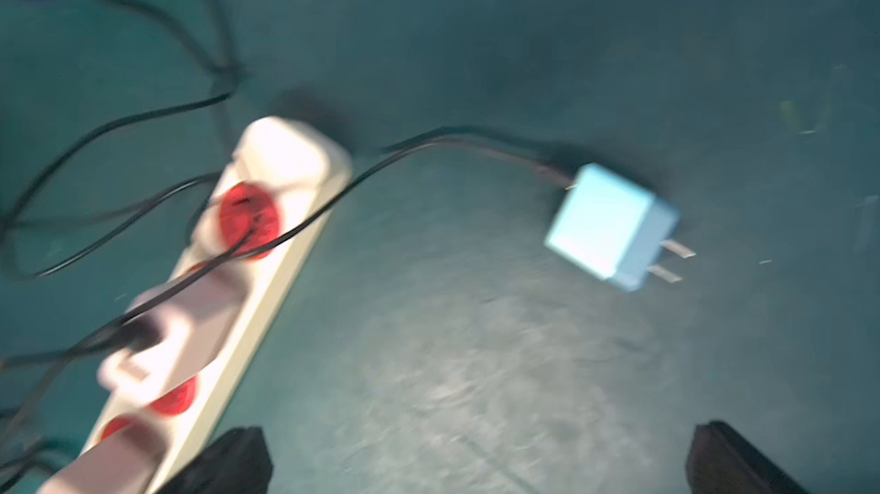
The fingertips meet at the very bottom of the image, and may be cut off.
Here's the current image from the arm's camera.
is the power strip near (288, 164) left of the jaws Yes.
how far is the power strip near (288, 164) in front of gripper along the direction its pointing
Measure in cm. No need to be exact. 15 centimeters or so.
